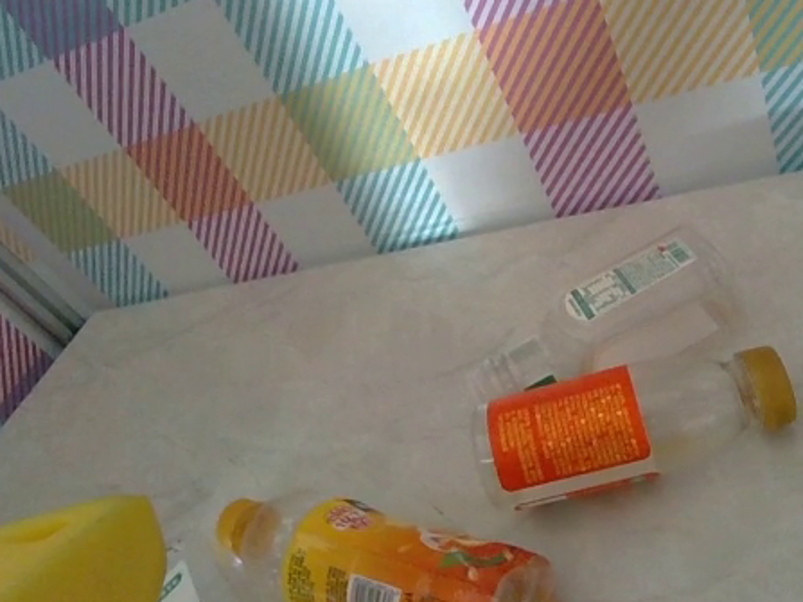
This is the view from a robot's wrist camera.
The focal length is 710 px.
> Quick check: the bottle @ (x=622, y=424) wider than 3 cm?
yes
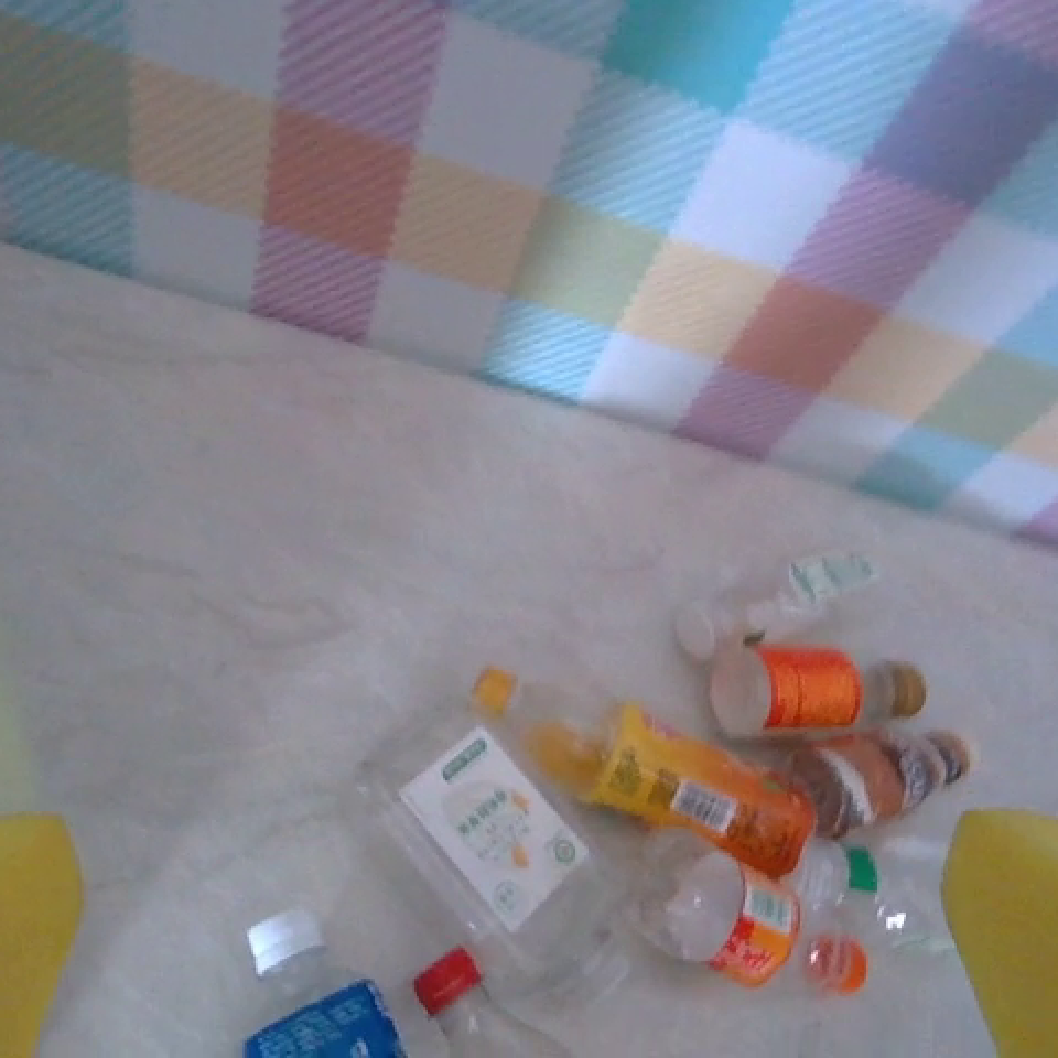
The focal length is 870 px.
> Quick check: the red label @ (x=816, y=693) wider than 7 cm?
no
